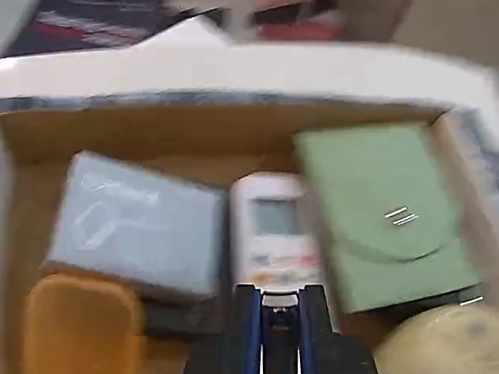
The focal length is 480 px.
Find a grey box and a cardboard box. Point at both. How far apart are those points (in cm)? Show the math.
Grey box: pixel (134, 225), depth: about 17.4 cm
Cardboard box: pixel (216, 145), depth: about 23.6 cm
Difference across the image: about 4.2 cm
Depth difference = 23.6 - 17.4 = 6.2 cm
Straight-line distance = sqrt(difference across the image^2 + depth difference^2) = sqrt(4.2^2 + 6.2^2) = 7.5 cm
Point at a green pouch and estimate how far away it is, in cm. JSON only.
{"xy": [392, 217], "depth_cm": 21.6}
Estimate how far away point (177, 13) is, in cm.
138.9
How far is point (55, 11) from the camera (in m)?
1.278
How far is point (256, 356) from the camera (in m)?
0.093
